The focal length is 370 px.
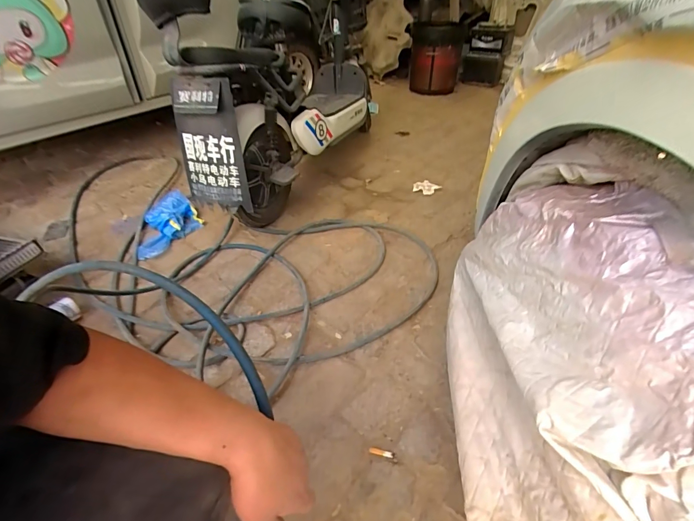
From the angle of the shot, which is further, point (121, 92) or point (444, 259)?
point (121, 92)

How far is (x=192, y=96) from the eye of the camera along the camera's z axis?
1000 millimetres

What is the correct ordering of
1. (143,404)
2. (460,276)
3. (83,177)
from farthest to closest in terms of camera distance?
(83,177) > (460,276) > (143,404)

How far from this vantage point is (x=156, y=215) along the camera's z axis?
51.90 inches

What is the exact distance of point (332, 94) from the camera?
187.1cm

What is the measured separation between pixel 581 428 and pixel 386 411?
50.5 centimetres

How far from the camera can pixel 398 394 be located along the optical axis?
867mm

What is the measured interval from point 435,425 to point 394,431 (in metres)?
0.088

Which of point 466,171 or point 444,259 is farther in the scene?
point 466,171

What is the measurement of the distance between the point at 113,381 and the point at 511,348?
0.461 metres

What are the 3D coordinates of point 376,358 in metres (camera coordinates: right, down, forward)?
(0.075, 0.252, 0.953)

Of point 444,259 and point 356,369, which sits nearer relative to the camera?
point 356,369

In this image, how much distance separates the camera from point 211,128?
1033mm

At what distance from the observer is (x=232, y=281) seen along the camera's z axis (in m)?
1.155

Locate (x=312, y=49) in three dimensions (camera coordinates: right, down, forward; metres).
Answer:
(-0.210, -1.266, 2.231)

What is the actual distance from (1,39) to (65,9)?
0.231 m

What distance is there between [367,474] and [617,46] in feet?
2.486

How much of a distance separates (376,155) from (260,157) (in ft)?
2.383

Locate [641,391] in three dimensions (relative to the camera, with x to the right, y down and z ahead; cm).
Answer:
(28.5, 12.7, 35.8)

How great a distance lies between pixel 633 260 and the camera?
0.376 meters

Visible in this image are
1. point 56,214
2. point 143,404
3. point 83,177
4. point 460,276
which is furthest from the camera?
point 83,177

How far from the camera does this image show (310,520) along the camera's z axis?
65.7cm

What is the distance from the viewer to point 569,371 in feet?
1.391
